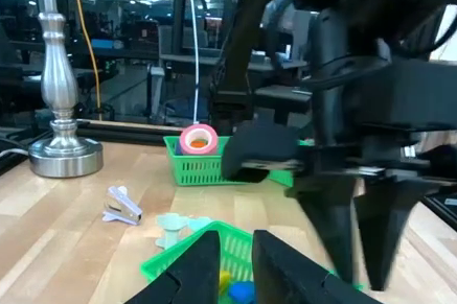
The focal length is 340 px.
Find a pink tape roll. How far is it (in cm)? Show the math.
Location: (198, 132)
Endpoints: (179, 139), (218, 139)
Size in the image = 218 - 179 = 39 px
True size ≈ 6.5 cm
Distance = focal length * true size / size in the image = 340 * 6.5 / 39 = 56.7 cm
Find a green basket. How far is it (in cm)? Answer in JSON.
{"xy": [196, 168], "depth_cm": 55.8}
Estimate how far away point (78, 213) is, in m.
0.47
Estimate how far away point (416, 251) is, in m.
0.45
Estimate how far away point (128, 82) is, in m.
3.46
